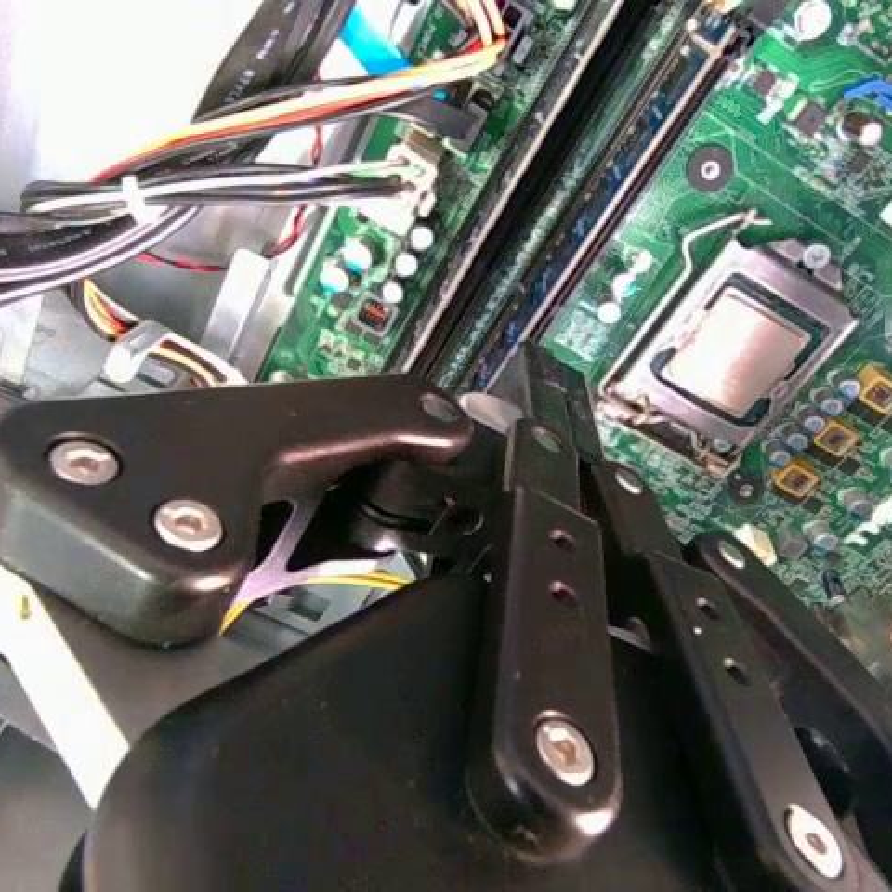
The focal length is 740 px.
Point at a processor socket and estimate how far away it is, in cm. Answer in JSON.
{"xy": [736, 339], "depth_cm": 21.1}
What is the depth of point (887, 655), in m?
0.248
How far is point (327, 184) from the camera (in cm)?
15.8
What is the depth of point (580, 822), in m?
0.061
